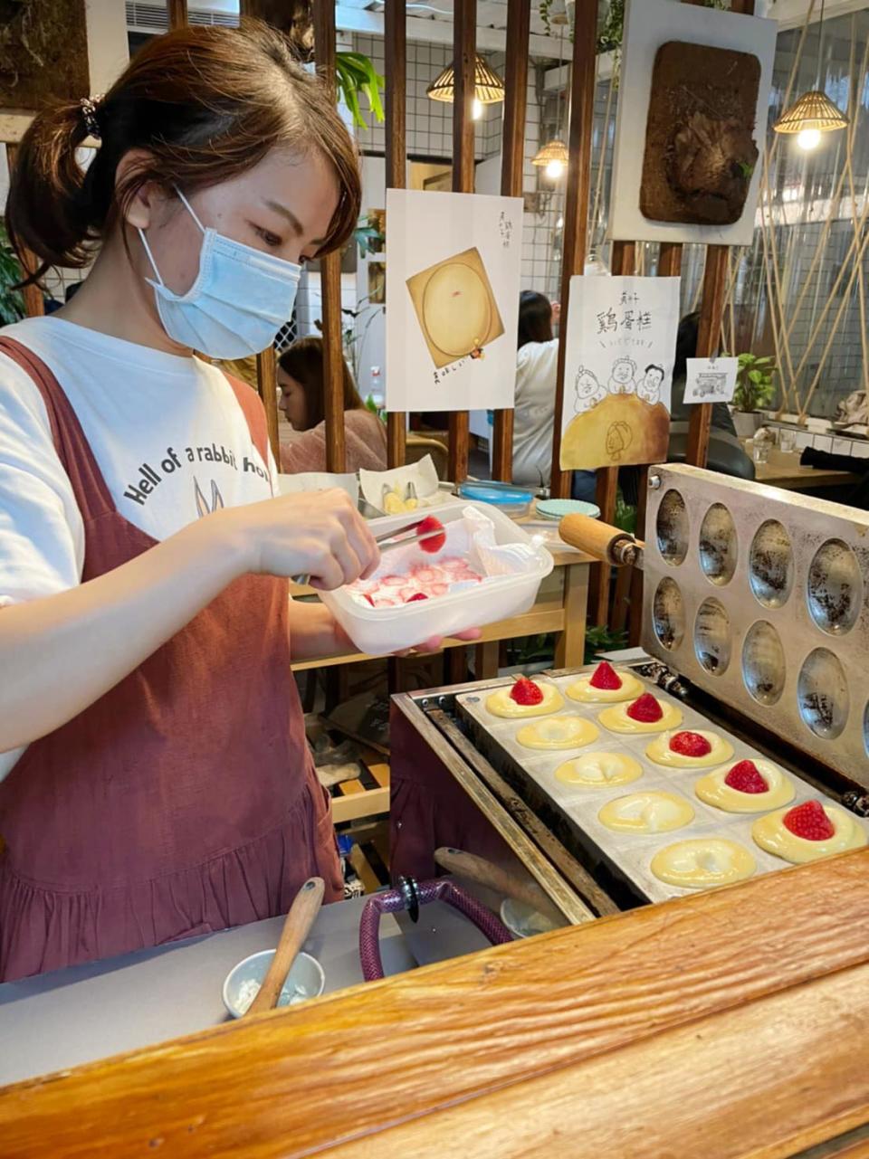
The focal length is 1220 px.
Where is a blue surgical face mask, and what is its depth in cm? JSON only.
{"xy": [227, 297], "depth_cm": 108.5}
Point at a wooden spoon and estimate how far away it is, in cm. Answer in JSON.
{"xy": [289, 944], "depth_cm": 98.1}
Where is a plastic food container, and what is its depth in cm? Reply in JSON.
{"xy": [444, 607], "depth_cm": 106.0}
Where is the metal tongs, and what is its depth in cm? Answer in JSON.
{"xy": [394, 541], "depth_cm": 118.8}
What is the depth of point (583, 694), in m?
1.23
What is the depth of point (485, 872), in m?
1.03
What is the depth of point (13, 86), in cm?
175.4
